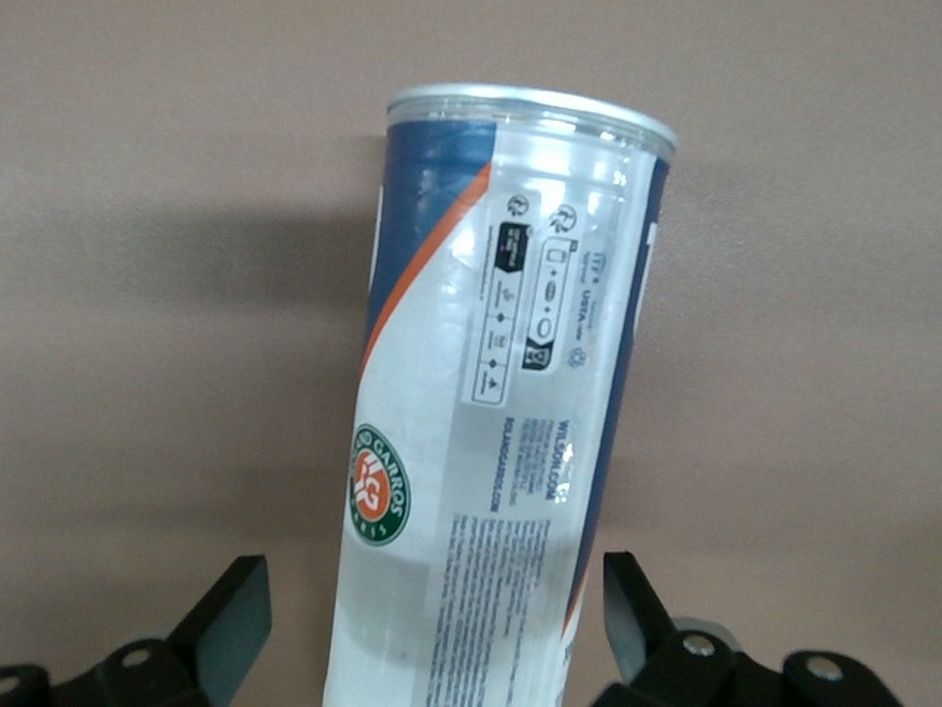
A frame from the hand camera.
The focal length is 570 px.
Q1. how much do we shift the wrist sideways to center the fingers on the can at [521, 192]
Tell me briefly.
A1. 0.8 inches to the right or so.

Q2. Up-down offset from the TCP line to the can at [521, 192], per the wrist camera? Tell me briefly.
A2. Approximately 3.9 inches up.

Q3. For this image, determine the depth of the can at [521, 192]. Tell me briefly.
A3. Close to 4.6 inches.

